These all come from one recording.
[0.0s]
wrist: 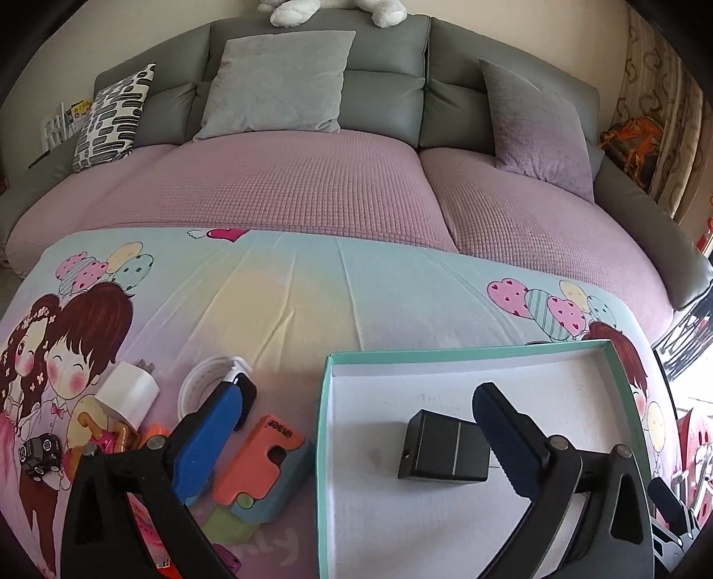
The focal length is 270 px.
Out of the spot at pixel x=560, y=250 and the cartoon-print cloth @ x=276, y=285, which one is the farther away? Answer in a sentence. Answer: Looking at the spot at pixel x=560, y=250 and the cartoon-print cloth @ x=276, y=285, the one further back is the spot at pixel x=560, y=250.
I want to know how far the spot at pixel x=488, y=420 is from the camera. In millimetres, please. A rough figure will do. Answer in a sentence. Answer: Measured from the camera, the spot at pixel x=488, y=420 is 92 mm away.
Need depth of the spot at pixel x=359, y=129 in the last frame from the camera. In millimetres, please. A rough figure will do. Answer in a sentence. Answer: Looking through the camera, the spot at pixel x=359, y=129 in the last frame is about 677 mm away.
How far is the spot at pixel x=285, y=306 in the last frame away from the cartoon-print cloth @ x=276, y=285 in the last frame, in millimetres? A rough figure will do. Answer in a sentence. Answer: The direct distance between the spot at pixel x=285, y=306 in the last frame and the cartoon-print cloth @ x=276, y=285 in the last frame works out to 27 mm.
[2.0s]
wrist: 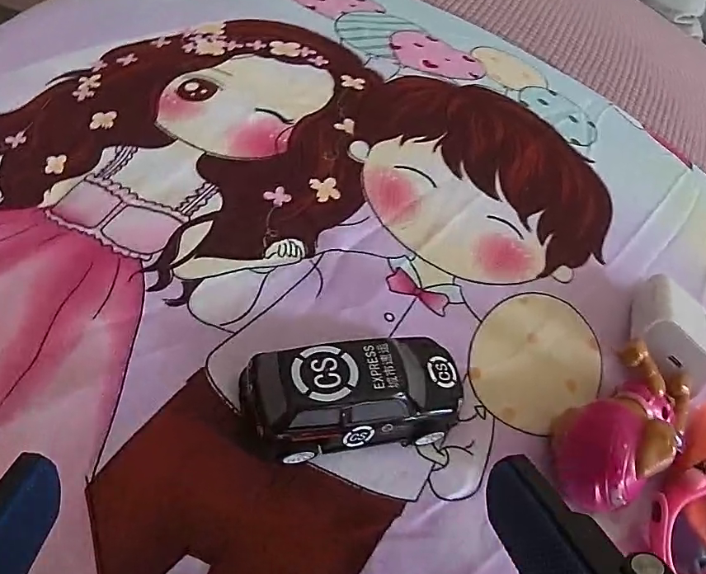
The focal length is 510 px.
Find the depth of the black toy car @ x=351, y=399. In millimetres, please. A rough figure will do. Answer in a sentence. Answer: The camera is separated from the black toy car @ x=351, y=399 by 140 mm.
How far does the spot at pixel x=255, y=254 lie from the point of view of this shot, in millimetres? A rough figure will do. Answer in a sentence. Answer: The spot at pixel x=255, y=254 has a depth from the camera of 191 mm.
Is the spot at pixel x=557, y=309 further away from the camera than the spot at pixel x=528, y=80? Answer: No.
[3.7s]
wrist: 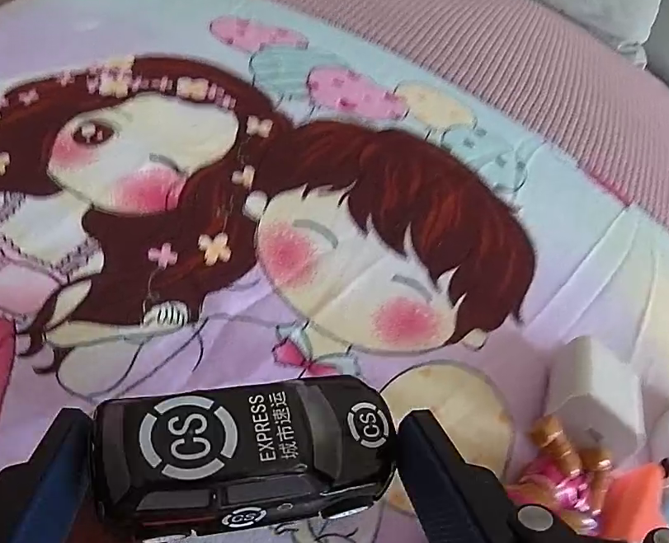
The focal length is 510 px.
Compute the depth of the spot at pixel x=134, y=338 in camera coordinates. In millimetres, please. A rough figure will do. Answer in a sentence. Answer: The spot at pixel x=134, y=338 appears at a camera distance of 166 mm.
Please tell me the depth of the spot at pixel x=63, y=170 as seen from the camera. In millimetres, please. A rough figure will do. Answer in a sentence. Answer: The distance between the lens and the spot at pixel x=63, y=170 is 198 mm.
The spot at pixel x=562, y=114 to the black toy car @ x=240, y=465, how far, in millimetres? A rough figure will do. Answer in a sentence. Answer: A straight line from the spot at pixel x=562, y=114 to the black toy car @ x=240, y=465 would be 433 mm long.
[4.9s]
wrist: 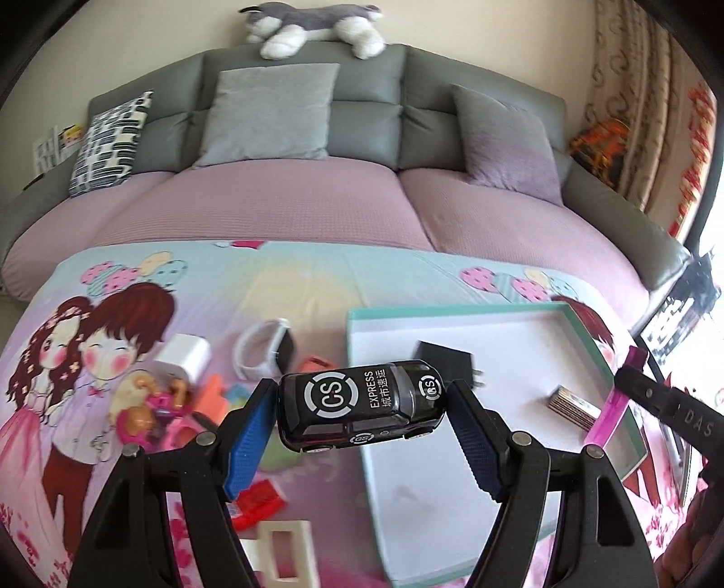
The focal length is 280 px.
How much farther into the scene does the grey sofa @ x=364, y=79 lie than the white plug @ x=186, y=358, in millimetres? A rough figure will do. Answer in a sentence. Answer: The depth of the grey sofa @ x=364, y=79 exceeds that of the white plug @ x=186, y=358 by 521 mm.
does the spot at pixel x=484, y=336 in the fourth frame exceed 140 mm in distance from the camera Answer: Yes.
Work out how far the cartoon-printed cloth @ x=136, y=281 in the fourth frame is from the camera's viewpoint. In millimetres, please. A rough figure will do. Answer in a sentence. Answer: The image puts the cartoon-printed cloth @ x=136, y=281 in the fourth frame at a depth of 289 mm.
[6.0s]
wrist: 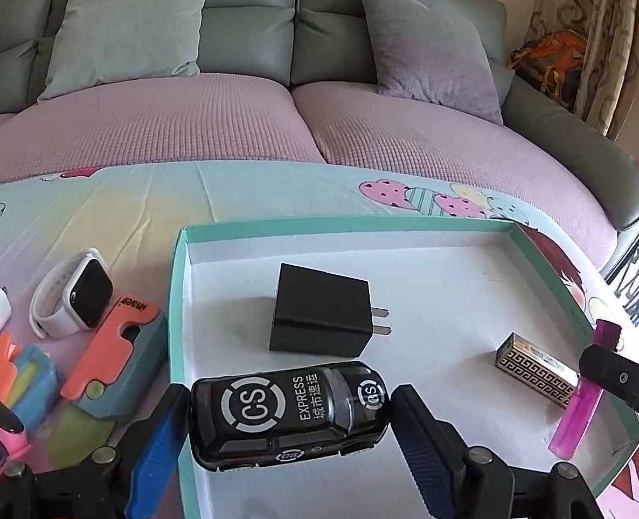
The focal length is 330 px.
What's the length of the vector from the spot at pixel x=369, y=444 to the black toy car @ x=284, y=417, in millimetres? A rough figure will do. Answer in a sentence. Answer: The spot at pixel x=369, y=444 and the black toy car @ x=284, y=417 sit about 36 mm from each other.
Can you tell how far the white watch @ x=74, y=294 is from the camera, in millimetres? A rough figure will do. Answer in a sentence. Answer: Along the camera's viewing axis, the white watch @ x=74, y=294 is 148 mm out.
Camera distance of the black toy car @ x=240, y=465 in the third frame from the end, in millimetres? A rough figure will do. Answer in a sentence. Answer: The camera is separated from the black toy car @ x=240, y=465 in the third frame from the end by 90 mm.
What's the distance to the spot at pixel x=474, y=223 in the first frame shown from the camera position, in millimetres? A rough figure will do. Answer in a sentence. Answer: Along the camera's viewing axis, the spot at pixel x=474, y=223 in the first frame shown is 402 mm out.
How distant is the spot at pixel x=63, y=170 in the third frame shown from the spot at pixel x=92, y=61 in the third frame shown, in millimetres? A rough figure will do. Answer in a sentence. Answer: The real-world distance between the spot at pixel x=92, y=61 in the third frame shown and the spot at pixel x=63, y=170 in the third frame shown is approximately 95 mm.
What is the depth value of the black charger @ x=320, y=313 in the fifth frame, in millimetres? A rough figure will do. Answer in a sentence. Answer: The black charger @ x=320, y=313 in the fifth frame has a depth from the camera of 164 mm.
